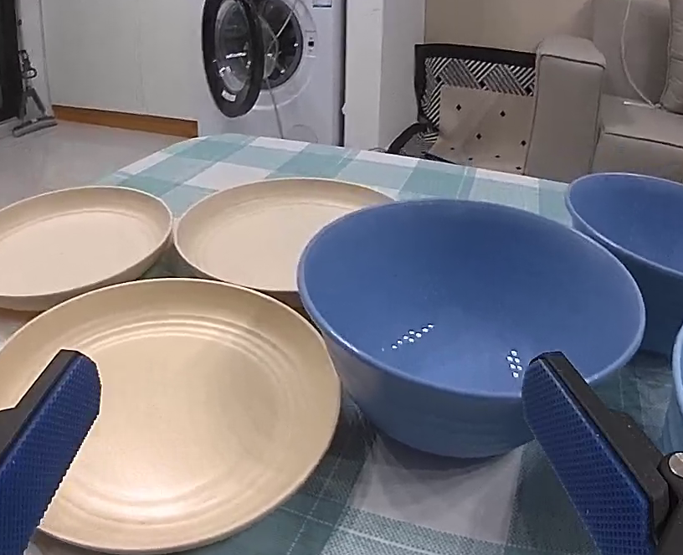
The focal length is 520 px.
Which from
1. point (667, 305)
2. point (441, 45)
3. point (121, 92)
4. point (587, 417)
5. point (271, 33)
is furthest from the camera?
point (121, 92)

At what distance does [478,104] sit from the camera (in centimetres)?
201.1

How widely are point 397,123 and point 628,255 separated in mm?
1736

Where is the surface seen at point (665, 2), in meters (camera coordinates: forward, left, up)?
(1.440, -1.250, 0.977)

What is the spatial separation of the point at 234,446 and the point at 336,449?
0.051m

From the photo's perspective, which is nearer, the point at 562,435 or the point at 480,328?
the point at 562,435

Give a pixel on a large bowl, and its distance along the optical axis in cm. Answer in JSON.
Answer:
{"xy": [463, 312], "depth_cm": 30.6}

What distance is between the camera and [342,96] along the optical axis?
1713 millimetres

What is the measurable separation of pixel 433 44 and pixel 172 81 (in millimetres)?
1137

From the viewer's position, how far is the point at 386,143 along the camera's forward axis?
1.808 metres

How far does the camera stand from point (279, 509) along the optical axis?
219 mm

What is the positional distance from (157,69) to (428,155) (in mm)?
1242

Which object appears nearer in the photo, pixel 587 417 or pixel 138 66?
pixel 587 417

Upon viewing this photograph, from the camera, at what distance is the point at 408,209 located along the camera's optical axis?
30.2cm

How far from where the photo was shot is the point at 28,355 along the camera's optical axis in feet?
0.877

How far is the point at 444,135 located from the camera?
6.960 ft

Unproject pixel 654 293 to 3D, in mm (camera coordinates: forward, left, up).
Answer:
(254, -178, -14)

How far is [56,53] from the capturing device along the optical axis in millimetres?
2252
